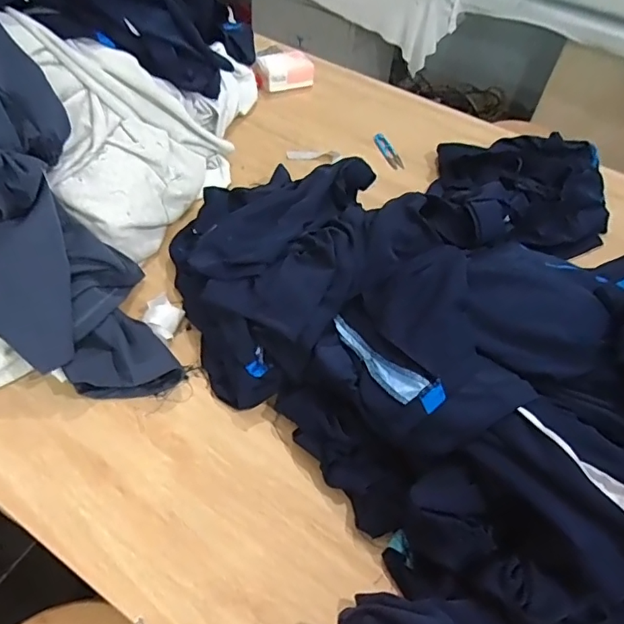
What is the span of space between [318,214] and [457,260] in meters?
0.243

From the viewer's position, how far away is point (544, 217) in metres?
0.935

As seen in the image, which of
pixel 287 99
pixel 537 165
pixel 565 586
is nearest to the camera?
pixel 565 586

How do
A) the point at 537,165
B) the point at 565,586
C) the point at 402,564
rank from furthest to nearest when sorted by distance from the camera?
the point at 537,165 > the point at 402,564 > the point at 565,586

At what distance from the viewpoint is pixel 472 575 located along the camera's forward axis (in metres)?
0.524

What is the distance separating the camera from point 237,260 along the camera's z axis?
711 mm

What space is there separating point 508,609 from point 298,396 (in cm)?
32.0

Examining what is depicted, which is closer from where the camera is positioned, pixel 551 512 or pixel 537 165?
pixel 551 512

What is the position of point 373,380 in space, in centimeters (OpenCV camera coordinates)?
(7.1, 8.0, 58.7)

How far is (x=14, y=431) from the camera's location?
2.063 ft

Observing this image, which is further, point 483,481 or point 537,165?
point 537,165

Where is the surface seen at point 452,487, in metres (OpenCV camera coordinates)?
(0.151, 0.188, 0.540)

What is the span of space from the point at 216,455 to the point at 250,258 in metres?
0.269

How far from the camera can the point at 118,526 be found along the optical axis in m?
0.570

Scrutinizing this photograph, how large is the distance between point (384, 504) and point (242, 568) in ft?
0.568

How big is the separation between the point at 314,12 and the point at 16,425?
2.065 meters

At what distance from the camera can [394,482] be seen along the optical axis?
0.583 meters

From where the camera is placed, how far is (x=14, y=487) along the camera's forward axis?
585 millimetres

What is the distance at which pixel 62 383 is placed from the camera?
67.2 centimetres

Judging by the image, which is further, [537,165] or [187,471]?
[537,165]

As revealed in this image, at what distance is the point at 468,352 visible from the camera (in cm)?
60.2

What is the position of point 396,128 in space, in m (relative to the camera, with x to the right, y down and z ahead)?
(0.191, -0.416, 1.147)

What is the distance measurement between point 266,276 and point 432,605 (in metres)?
0.435
